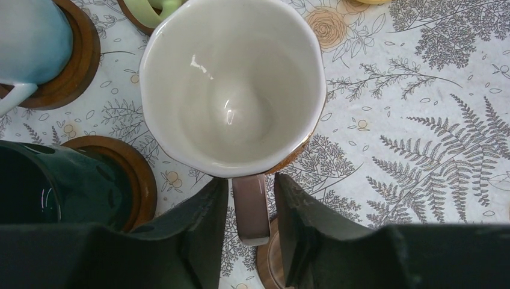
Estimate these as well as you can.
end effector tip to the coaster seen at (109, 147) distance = 149mm
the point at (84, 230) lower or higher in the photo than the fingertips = lower
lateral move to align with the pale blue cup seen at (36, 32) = left by 164mm
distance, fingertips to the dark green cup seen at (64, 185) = 108mm
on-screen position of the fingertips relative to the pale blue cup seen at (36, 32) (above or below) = below
